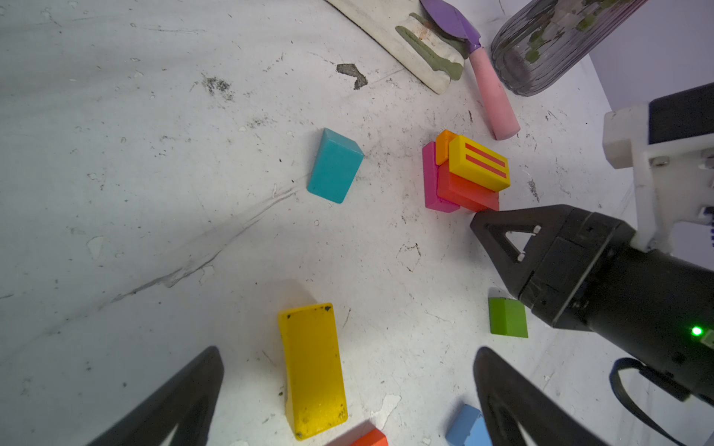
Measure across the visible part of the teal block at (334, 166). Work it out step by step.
Actual size ≈ 3.1 cm
Opposite edges: (316, 159), (355, 175)
Apparent size = √((355 − 316)² + (175 − 159)²) = 42 px
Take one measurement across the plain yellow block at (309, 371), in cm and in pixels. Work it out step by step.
Actual size ≈ 2.9 cm
Opposite edges: (287, 375), (341, 367)
Apparent size = √((341 − 287)² + (375 − 367)²) = 55 px
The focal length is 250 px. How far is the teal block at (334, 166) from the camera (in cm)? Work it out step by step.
Depth = focal length × actual size ÷ apparent size = 250 × 3.1 ÷ 42 = 18.5 cm
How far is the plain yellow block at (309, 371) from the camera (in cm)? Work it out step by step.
Depth = focal length × actual size ÷ apparent size = 250 × 2.9 ÷ 55 = 13.2 cm
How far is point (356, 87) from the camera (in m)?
0.24
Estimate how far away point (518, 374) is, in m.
0.08
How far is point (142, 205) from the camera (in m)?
0.15
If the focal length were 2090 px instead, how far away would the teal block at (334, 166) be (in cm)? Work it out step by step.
Depth = focal length × actual size ÷ apparent size = 2090 × 3.1 ÷ 42 = 154.3 cm
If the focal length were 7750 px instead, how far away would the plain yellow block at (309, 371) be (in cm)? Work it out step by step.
Depth = focal length × actual size ÷ apparent size = 7750 × 2.9 ÷ 55 = 408.6 cm
